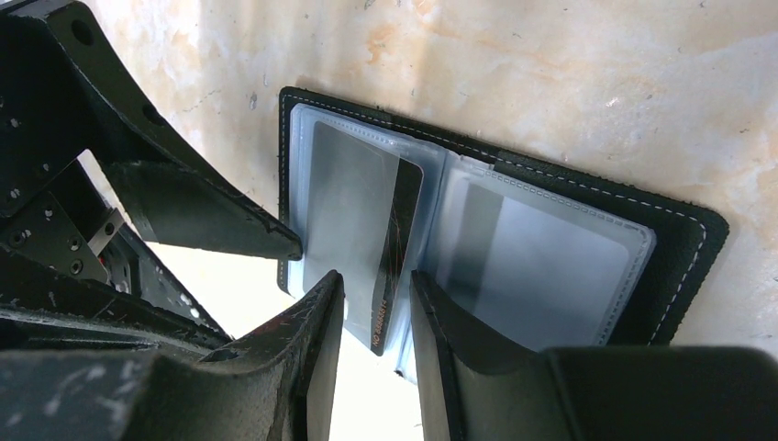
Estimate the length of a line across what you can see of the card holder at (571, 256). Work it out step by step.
Real span: about 16.1 cm
Edges: (278, 209), (675, 329)
Apparent span = sqrt((675 - 278)^2 + (329 - 209)^2) = 415 px
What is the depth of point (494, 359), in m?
0.07
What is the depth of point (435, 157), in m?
0.13
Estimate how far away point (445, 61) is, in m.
0.13
